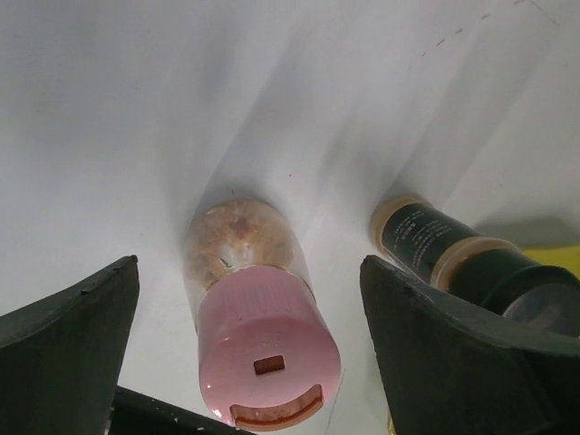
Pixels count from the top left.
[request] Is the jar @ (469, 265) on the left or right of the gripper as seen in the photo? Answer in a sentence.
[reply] The jar @ (469, 265) lies to the gripper's right.
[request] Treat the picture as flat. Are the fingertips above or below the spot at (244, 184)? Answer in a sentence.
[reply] The fingertips appear below the spot at (244, 184) in the picture.
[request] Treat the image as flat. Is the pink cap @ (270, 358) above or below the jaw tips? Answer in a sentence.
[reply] The pink cap @ (270, 358) appears below the jaw tips in the image.
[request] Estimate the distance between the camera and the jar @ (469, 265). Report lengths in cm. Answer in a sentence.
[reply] The jar @ (469, 265) is at a depth of 15.2 centimetres.
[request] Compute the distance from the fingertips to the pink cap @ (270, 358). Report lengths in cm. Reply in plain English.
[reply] Straight-line range from the fingertips to the pink cap @ (270, 358): 3.8 centimetres.
